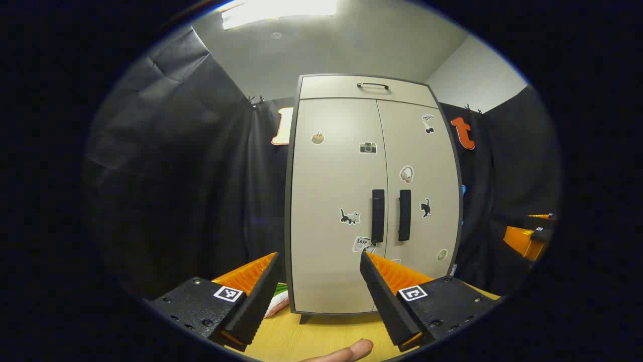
### Depth check: which is nearer the camera, point 319,256 or point 210,263?
point 319,256

### Can you tell how far point 359,281 is from the camera, in cm? A rough figure will do. Leave out the unit.
37

### Is point 247,255 more than 46 cm from where the picture was taken?
yes

### What's the length of the vector from point 210,263 to point 247,255, in cm? A rough figure will do. Leave out the unit.
36

### Now find how far point 359,281 is from point 397,184. I need it in cm. A rough figure will do. Leave out the unit.
33

